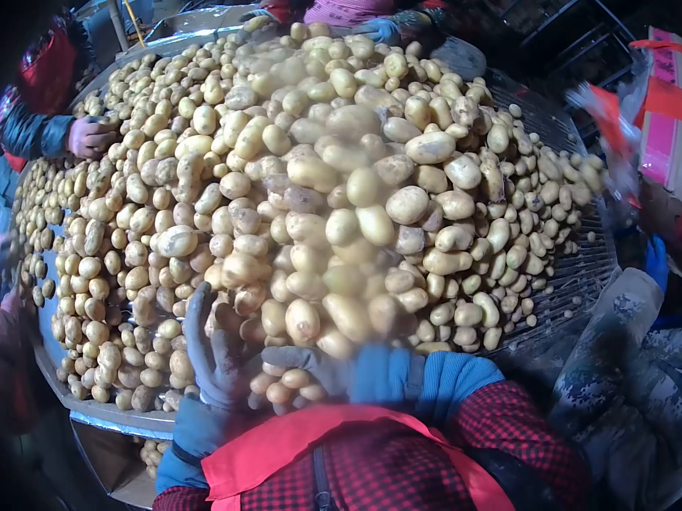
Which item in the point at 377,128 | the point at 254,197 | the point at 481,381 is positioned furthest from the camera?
the point at 254,197

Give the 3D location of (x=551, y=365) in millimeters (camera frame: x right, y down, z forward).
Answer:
(455, 241, 399)

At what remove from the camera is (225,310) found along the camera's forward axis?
360 millimetres

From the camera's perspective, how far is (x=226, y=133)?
1.171 feet

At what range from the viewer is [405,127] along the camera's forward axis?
13.43 inches

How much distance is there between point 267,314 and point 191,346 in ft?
0.379

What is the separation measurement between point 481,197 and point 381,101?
0.756ft

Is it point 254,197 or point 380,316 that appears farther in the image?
point 254,197

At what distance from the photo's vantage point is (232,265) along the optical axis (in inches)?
12.20

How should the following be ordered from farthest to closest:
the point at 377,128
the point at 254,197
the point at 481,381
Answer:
1. the point at 254,197
2. the point at 377,128
3. the point at 481,381

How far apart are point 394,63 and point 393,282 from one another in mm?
379

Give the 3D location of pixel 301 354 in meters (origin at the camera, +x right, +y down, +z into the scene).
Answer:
(-0.052, 0.124, 0.313)

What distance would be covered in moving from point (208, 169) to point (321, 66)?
27.8 centimetres

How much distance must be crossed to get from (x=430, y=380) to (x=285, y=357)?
0.641 feet

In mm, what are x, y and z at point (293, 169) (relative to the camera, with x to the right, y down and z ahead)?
(-61, -109, 318)

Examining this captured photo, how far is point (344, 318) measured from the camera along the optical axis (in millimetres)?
334

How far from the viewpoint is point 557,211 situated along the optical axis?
1.569 ft

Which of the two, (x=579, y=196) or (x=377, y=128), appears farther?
(x=579, y=196)

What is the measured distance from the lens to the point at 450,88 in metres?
0.386

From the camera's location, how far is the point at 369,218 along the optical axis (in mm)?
339

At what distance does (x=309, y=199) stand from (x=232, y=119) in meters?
0.196

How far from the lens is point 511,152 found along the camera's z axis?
1.307 feet
